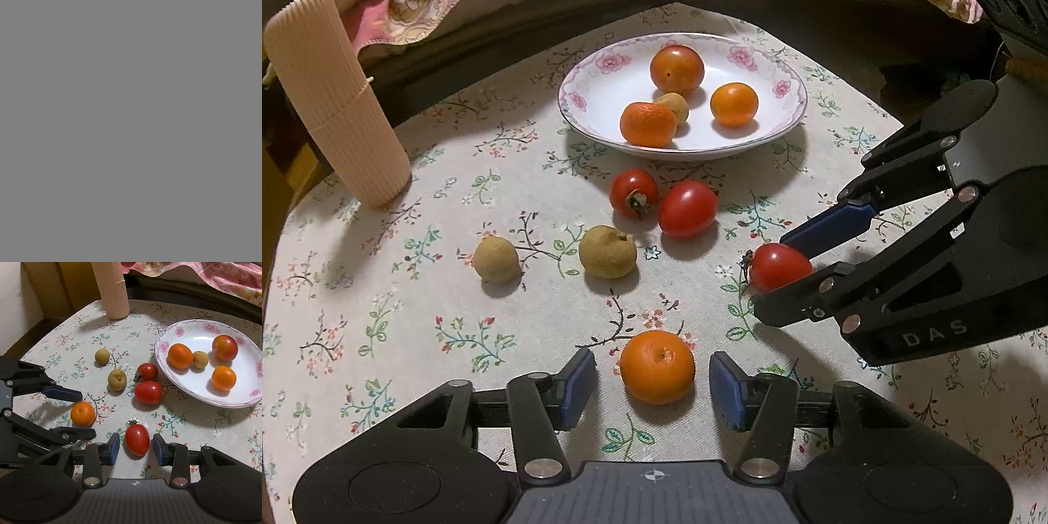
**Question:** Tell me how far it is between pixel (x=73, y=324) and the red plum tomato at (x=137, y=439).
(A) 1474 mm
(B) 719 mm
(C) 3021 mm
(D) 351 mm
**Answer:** D

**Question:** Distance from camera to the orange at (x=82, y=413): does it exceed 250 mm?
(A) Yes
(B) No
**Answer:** B

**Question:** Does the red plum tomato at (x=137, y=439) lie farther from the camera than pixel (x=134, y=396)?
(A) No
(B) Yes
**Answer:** A

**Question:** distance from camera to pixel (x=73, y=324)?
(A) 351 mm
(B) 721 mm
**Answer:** A

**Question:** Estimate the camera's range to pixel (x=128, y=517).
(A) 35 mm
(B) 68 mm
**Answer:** A

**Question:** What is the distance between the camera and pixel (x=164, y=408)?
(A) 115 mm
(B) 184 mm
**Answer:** B

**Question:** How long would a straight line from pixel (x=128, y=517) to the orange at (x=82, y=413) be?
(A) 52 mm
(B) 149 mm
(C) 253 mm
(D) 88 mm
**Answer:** B

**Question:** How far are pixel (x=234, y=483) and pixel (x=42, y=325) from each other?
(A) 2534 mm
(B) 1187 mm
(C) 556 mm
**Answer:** B

